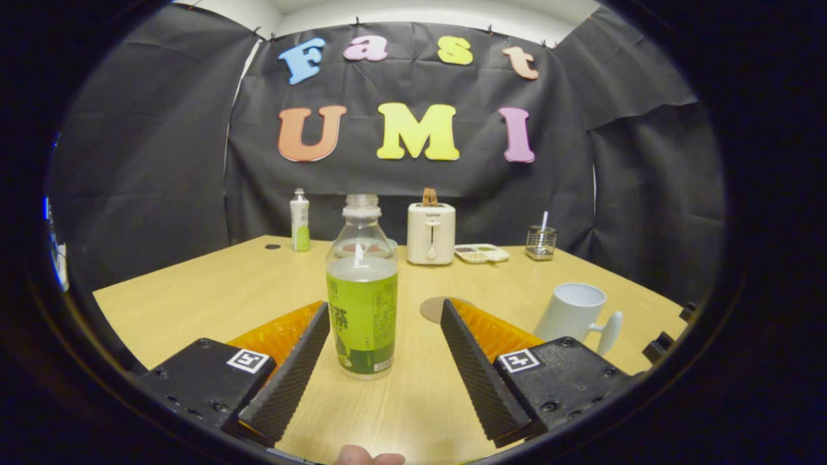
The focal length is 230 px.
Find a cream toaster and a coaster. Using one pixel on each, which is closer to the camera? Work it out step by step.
Cream toaster: pixel (431, 233), depth: about 55.8 cm
Coaster: pixel (433, 308), depth: about 33.7 cm
Comparison: 33.7 < 55.8
Answer: coaster
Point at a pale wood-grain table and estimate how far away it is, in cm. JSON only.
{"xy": [212, 295], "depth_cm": 28.2}
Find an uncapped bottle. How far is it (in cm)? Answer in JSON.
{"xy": [363, 295], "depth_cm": 15.2}
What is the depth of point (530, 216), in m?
0.842
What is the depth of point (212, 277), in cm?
35.2
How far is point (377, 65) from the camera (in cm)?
84.8
